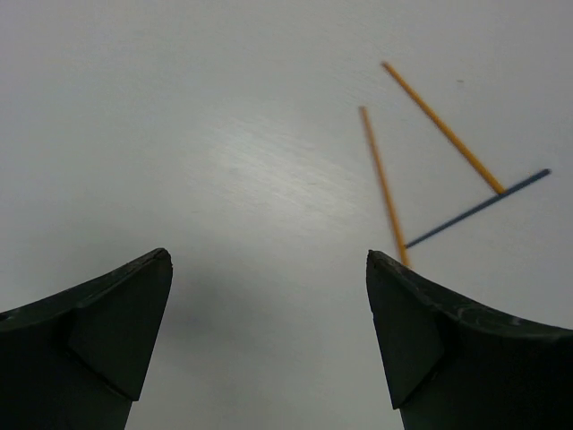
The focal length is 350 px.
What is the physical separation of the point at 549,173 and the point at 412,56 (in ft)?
0.654

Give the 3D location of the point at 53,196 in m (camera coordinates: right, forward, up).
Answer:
(-0.207, 0.318, 0.020)

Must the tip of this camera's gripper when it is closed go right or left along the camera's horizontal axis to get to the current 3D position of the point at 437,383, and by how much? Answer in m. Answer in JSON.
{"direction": "right", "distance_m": 0.042}

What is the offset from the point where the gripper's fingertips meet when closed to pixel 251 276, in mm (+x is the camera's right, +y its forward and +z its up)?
(-22, 192, -39)

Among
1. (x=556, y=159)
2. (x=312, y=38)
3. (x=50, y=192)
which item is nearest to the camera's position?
(x=50, y=192)

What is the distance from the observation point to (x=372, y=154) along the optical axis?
356 mm

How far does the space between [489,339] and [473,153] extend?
0.365 meters

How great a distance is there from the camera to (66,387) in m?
0.078

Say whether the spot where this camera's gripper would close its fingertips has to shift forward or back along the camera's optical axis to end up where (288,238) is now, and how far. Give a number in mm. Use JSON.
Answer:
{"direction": "forward", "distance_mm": 196}

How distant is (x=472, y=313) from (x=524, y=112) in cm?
39.8

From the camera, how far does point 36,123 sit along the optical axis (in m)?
0.316

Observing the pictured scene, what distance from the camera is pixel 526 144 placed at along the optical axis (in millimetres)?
379

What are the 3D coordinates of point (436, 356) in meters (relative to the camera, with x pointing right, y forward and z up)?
(0.036, 0.081, -0.032)

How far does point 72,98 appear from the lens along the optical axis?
0.320 m

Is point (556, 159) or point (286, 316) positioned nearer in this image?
point (286, 316)

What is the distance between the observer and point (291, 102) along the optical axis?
13.60 inches

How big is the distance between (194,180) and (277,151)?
0.275 feet

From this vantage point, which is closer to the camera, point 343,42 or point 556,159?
point 343,42

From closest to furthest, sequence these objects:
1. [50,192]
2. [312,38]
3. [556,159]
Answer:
[50,192] → [312,38] → [556,159]

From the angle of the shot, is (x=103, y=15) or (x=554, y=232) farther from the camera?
(x=554, y=232)

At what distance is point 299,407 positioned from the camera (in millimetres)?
348

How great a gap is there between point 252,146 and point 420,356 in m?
0.278

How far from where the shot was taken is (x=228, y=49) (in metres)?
0.337

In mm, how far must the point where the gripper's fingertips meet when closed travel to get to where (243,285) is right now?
199

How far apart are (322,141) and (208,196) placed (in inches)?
4.92

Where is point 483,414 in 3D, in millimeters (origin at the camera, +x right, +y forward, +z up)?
(39, 67, -38)

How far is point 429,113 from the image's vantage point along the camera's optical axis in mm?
362
